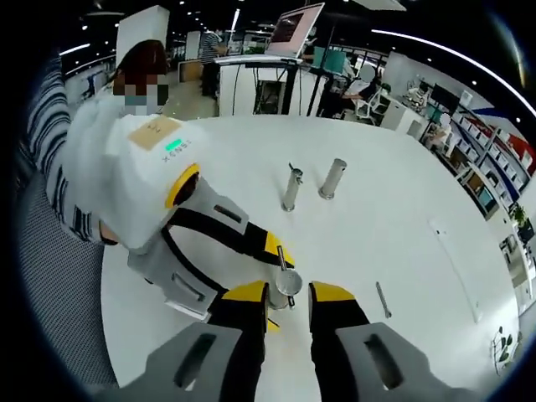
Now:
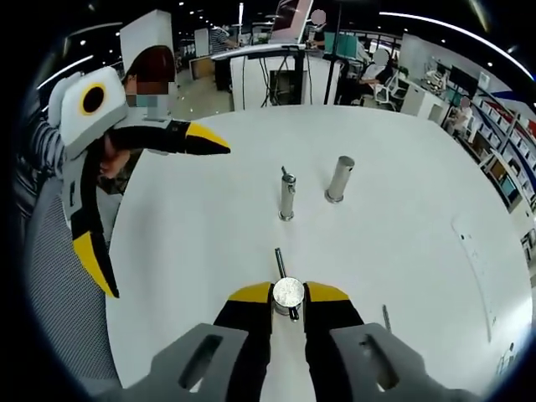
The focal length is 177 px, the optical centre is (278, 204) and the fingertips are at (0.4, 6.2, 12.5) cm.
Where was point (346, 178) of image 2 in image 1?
[339, 178]
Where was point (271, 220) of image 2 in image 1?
[275, 210]
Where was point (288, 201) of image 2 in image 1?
[293, 193]
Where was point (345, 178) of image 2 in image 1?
[338, 178]
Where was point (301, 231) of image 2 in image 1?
[301, 220]
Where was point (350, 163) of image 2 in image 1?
[343, 164]
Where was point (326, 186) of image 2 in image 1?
[319, 184]
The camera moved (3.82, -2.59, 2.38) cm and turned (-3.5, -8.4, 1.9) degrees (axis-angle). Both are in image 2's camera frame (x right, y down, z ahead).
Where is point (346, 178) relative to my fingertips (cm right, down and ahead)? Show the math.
In image 1: (339, 178)
Lens distortion: small
Without the rotation = (339, 178) rotated by (3.5, 8.4, -1.9) degrees = (370, 162)
Disparity in x = 370 − 346 = 24 px
Pixels from centre = 370 − 278 = 92 px
Depth = (focal length × move right − pixels from centre × move ahead) ÷ disparity = (177 × 3.82 − 92 × 2.38) ÷ 24 = (676.14 − 218.96) ÷ 24 = 457.18 ÷ 24 = 19.0 cm
Right of the camera ≈ 7.7 cm
Down from the camera ≈ -2.9 cm
From the fingertips = (right, down, depth) − fingertips = (7.7, -2.9, 19.0) − (0.4, 6.2, 12.5) = (7.3, -9.1, 6.5) cm
Would closing now pinch that exact spot? no
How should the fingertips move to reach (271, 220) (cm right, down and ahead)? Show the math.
In image 1: (275, 210)
Lens distortion: small
Without the rotation = (275, 210) rotated by (3.5, 8.4, -1.9) degrees = (301, 199)
Disparity in x = 301 − 271 = 30 px
Pixels from centre = 301 − 278 = 23 px
Depth = (focal length × move right − pixels from centre × move ahead) ÷ disparity = (177 × 3.82 − 23 × 2.38) ÷ 30 = (676.14 − 54.74) ÷ 30 = 621.4 ÷ 30 = 20.7 cm
Right of the camera = (x − centre x) × depth ÷ focal length = (271 − 278) × 20.7 ÷ 177 = -0.8 cm
Down from the camera = (y − centre y) × depth ÷ focal length = (220 − 204) × 20.7 ÷ 177 = 1.9 cm
From the fingertips = (right, down, depth) − fingertips = (-0.8, 1.9, 20.7) − (0.4, 6.2, 12.5) = (-1.2, -4.3, 8.2) cm
Would closing now pinch that exact spot? no
